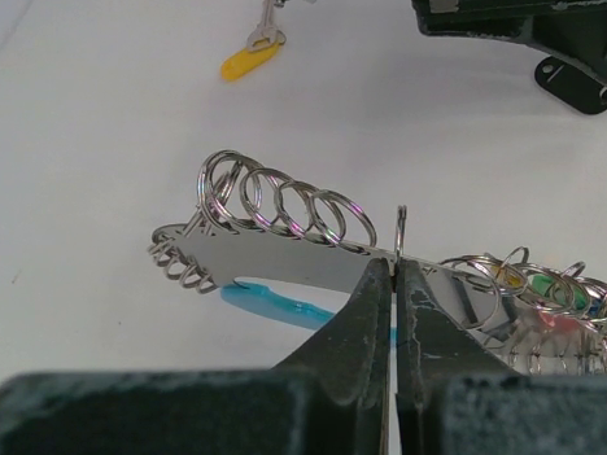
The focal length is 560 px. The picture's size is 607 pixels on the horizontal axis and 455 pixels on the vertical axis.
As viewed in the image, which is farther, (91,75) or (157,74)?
(91,75)

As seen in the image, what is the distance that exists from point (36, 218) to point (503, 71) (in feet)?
1.151

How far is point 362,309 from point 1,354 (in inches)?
14.95

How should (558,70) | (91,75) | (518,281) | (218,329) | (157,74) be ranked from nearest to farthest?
(518,281), (558,70), (218,329), (157,74), (91,75)

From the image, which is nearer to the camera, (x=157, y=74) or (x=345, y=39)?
(x=345, y=39)

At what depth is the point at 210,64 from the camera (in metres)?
0.425

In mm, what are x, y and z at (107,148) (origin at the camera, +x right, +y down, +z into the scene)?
(-143, -59, 445)

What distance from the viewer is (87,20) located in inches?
20.56

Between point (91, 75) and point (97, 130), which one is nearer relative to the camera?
point (97, 130)

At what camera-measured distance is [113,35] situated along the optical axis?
0.495 m

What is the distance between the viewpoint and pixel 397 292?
0.398 ft

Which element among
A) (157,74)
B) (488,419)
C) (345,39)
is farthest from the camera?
(157,74)

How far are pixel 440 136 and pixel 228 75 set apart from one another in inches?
6.82

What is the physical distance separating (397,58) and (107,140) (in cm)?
23.2

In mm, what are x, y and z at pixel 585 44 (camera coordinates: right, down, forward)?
(113, -74, 207)

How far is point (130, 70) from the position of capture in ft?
1.533

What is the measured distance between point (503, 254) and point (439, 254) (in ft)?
0.111

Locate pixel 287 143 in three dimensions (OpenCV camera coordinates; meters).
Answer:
(-0.009, -0.054, 0.362)

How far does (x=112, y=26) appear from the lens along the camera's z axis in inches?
19.71

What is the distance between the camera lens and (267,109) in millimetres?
381

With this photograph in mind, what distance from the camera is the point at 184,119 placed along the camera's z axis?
0.416m

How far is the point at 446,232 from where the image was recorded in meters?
0.287

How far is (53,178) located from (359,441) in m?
0.459
